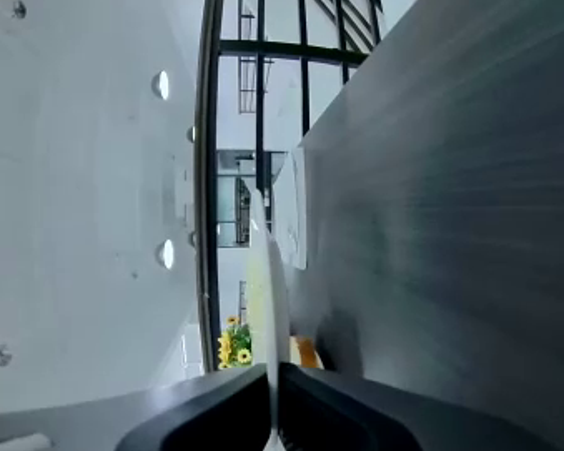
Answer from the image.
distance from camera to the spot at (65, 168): 2.988m
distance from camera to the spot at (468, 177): 0.095m
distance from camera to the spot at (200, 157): 0.857m
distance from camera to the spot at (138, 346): 3.529m
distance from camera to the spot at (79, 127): 3.214m
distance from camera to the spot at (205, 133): 0.859m
